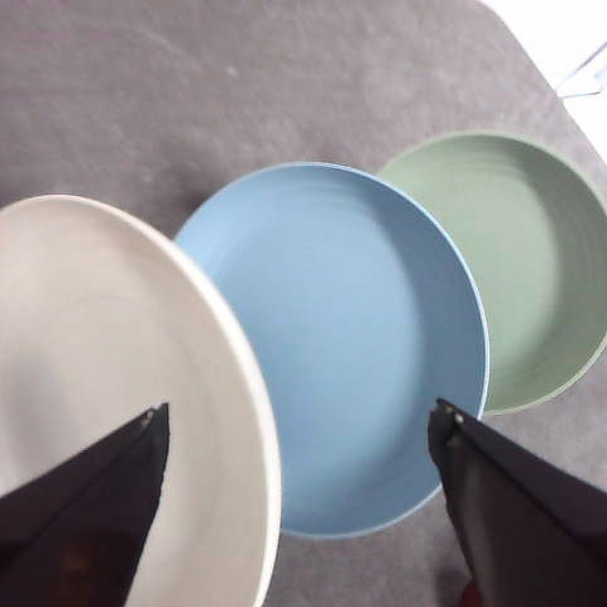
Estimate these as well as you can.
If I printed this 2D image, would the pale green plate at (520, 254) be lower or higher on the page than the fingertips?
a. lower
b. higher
b
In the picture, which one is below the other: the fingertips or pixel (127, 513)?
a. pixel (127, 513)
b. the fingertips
a
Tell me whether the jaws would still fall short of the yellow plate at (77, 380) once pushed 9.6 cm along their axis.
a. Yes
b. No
a
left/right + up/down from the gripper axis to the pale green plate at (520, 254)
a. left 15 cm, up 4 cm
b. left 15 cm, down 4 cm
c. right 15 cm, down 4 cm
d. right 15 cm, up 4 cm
c
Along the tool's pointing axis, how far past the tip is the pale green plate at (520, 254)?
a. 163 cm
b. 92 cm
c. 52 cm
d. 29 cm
d
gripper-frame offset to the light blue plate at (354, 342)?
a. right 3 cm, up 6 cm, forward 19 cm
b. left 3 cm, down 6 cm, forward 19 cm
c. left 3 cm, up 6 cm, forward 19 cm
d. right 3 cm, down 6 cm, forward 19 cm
d
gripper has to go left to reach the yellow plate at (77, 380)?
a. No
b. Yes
b
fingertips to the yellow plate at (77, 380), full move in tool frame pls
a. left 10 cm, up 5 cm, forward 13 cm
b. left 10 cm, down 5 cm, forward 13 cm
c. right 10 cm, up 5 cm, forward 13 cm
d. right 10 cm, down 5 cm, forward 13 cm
b
